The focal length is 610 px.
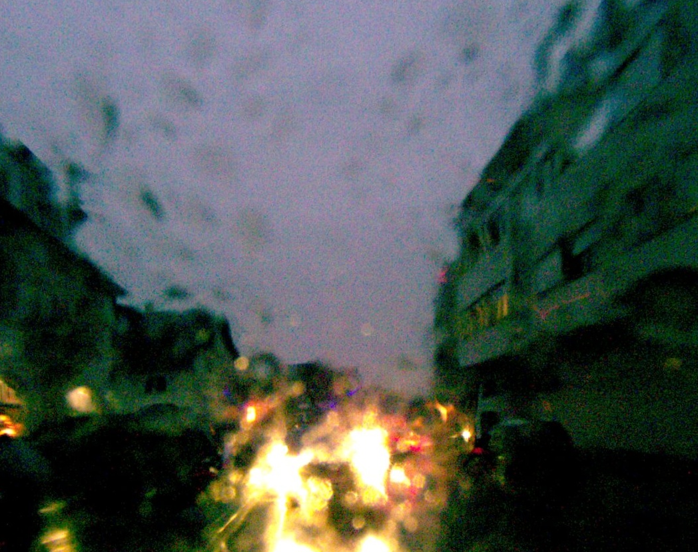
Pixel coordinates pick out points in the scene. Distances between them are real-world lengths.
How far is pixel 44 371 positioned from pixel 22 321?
1511 mm

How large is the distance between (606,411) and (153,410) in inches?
1175

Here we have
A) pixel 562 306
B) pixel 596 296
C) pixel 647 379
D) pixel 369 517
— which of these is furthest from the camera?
pixel 562 306

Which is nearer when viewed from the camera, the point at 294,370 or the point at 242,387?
the point at 242,387

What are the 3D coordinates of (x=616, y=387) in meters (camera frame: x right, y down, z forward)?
(6.78, 2.83, 15.70)

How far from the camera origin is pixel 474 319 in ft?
87.5

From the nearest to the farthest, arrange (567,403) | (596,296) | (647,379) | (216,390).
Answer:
1. (647,379)
2. (596,296)
3. (567,403)
4. (216,390)

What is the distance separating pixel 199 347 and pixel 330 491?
30.3 m

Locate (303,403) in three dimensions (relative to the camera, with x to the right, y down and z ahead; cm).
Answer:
(-495, 1317, 6298)

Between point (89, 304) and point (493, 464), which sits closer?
point (493, 464)

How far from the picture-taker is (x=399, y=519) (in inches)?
398

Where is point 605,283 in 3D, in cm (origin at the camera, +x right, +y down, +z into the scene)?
(593, 24, 1497)

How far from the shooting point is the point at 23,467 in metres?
4.92

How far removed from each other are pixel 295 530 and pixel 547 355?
13.4 metres

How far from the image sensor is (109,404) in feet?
77.1

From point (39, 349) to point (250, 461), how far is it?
7078 millimetres

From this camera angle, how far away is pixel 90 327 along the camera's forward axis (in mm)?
23026

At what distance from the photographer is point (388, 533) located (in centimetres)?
885

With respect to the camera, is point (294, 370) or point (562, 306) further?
point (294, 370)

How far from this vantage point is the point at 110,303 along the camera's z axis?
2492 cm

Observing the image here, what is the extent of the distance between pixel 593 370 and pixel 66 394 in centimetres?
1624

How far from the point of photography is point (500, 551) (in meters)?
7.29

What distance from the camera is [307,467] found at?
35.7 feet
